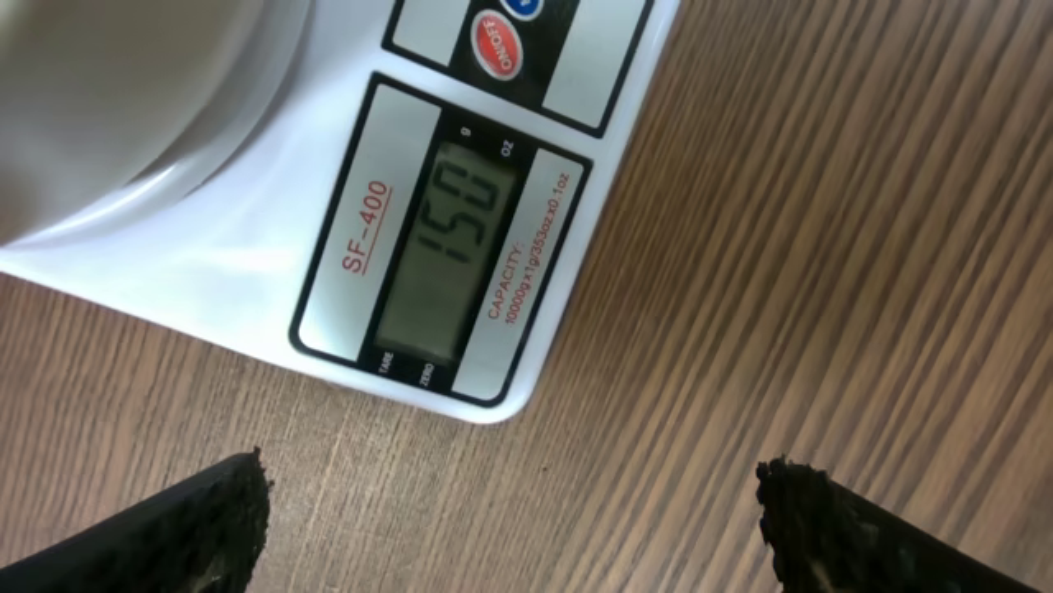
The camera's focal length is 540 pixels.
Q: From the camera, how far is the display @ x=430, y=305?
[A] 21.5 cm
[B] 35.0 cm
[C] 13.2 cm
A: C
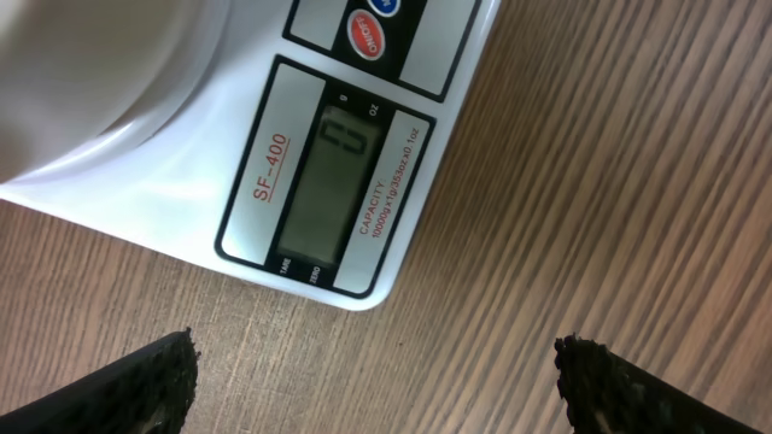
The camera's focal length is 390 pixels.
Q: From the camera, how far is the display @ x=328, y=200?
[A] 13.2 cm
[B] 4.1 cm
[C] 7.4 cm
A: A
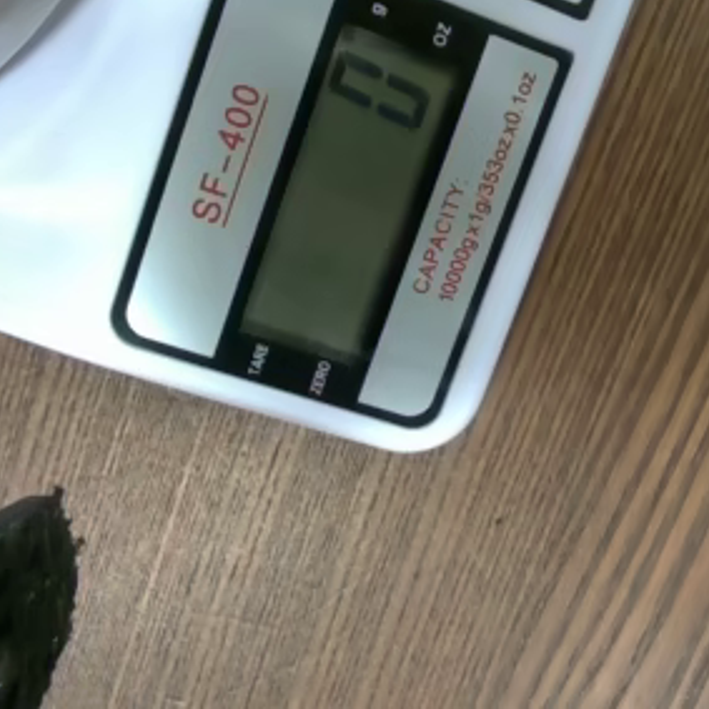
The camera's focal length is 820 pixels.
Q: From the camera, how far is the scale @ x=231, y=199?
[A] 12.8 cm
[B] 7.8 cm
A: A
